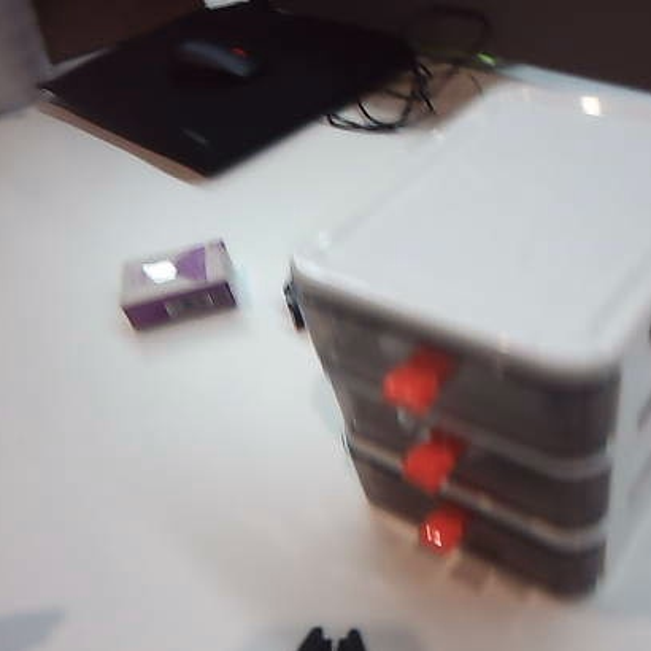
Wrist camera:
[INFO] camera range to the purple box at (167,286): 20 inches
